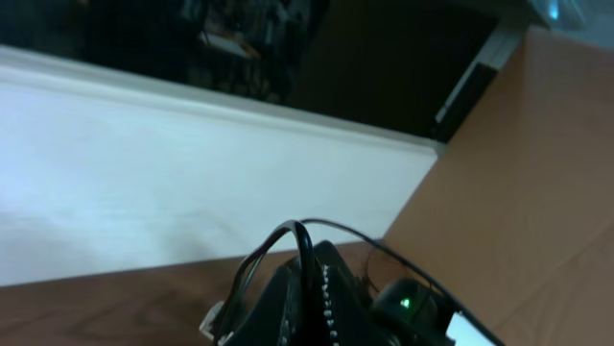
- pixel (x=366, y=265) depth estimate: 95.1 centimetres
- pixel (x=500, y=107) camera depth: 83.5 centimetres
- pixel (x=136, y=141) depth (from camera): 46.9 centimetres
